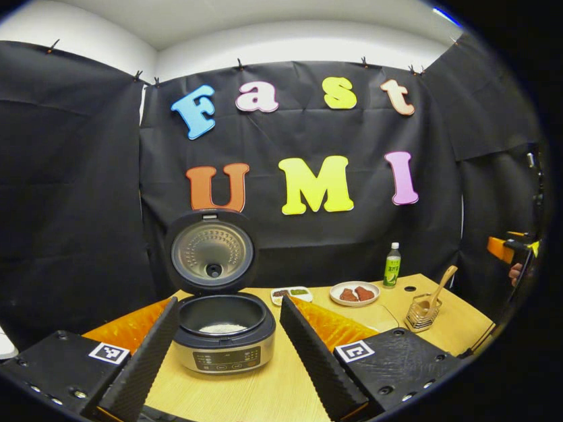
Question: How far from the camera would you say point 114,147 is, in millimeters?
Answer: 773mm from the camera.

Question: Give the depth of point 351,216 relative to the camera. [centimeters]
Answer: That's 99.1cm.

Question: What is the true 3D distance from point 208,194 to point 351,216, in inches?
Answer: It comes to 27.4in.

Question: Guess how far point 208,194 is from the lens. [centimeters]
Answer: It's 99.0cm away.

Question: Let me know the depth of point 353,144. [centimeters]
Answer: I'd estimate 100.5cm.

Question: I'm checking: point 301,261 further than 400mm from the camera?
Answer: yes

